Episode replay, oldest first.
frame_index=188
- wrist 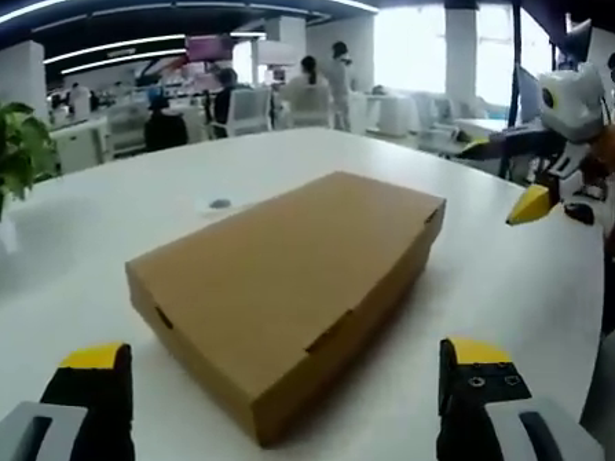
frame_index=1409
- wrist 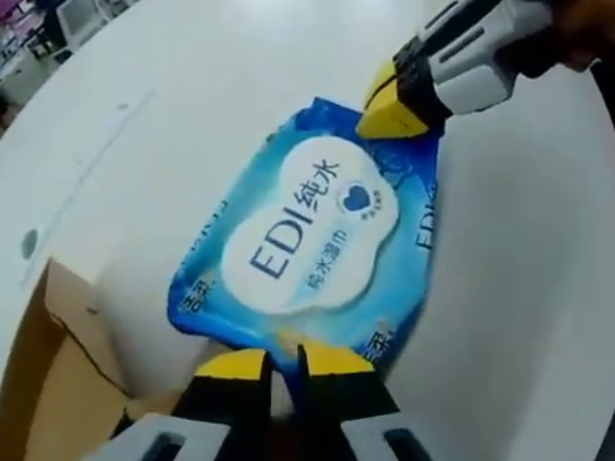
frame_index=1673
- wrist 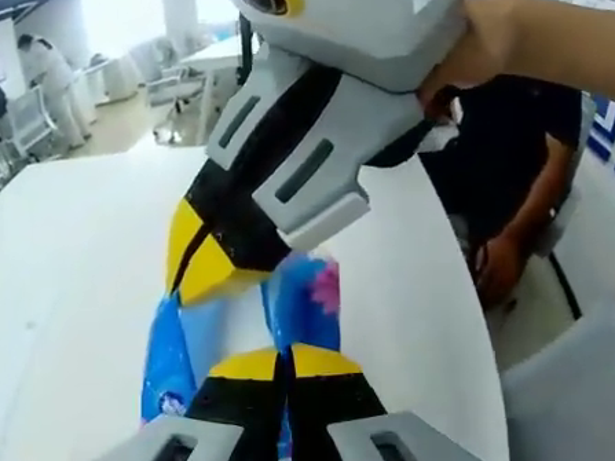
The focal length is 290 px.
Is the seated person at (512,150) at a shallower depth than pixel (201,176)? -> nope
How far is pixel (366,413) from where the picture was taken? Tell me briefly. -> Close to 6.5 centimeters.
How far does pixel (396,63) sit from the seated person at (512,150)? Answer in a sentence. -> That's roughly 84.6 centimeters.
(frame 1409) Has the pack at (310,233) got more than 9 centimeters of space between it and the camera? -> yep
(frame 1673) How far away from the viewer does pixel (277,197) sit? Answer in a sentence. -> The camera is 10.0 centimeters from pixel (277,197).
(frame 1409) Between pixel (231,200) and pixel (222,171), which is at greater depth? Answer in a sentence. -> I think pixel (222,171).
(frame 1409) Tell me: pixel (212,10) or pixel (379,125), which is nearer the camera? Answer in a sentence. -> The nearer one is pixel (379,125).
